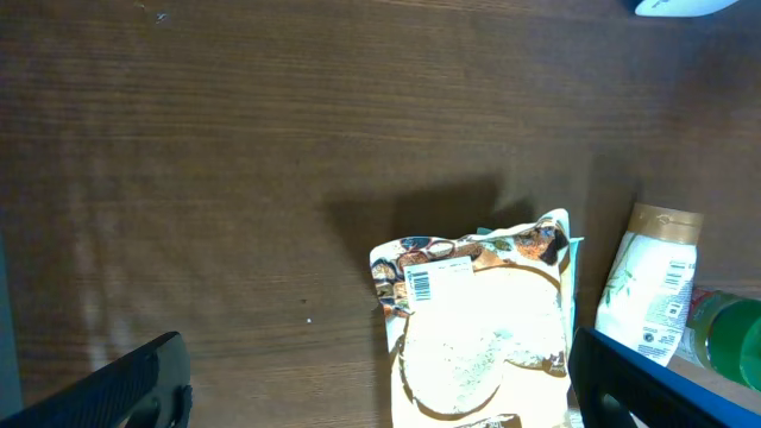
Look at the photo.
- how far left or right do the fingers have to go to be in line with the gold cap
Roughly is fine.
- 227 mm right
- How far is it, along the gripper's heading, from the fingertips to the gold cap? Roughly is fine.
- 199 mm
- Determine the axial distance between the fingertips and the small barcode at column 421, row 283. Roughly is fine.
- 159 mm
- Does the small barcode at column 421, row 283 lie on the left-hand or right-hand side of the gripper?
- right
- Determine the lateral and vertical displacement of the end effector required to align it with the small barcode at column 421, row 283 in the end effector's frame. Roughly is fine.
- 29 mm right, 95 mm down
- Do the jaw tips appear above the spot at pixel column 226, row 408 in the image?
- yes
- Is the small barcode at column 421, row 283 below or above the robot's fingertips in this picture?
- above
